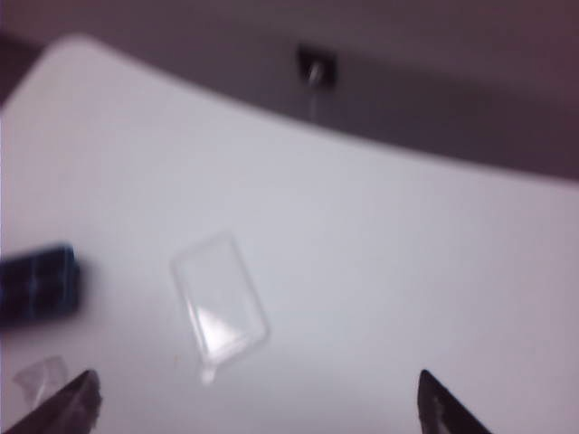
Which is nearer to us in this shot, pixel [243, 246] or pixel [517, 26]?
Pixel [243, 246], I think.
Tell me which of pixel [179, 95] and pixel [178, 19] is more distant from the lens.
That would be pixel [178, 19].
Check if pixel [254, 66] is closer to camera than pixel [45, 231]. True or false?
False
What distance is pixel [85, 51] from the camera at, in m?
It's 0.540 meters away.
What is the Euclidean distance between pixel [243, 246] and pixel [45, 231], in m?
My estimate is 0.220 meters.
